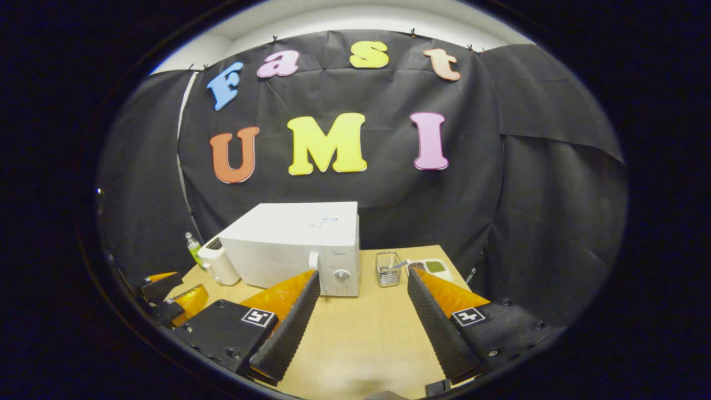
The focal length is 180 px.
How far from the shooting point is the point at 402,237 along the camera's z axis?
2.842ft

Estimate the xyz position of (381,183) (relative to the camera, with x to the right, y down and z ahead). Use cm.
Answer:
(11.0, -10.9, 78.0)

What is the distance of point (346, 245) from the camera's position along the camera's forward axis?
40.7cm

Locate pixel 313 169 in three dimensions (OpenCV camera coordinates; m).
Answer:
(-0.192, -0.180, 0.767)

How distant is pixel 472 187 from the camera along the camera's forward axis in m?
0.758

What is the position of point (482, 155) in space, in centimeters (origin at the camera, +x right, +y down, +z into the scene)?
(63.0, -28.0, 69.6)

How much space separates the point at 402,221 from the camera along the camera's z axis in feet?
2.743

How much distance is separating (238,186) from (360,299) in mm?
813

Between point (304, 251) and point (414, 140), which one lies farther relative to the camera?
point (414, 140)

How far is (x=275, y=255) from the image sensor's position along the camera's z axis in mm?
433

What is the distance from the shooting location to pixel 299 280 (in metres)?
0.123

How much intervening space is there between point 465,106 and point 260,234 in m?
1.045

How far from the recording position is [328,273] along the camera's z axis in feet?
1.454

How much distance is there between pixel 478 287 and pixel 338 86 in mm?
1587

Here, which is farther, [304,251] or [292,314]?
[304,251]

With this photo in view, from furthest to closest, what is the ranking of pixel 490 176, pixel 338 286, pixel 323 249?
pixel 490 176
pixel 338 286
pixel 323 249

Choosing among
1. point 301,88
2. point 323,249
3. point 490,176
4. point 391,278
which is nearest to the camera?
point 323,249

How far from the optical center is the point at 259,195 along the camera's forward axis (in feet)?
2.572

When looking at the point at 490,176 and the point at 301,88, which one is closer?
the point at 301,88

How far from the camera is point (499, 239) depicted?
739mm

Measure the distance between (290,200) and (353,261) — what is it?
519 millimetres

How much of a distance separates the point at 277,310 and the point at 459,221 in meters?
0.951

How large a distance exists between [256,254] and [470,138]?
40.23 inches
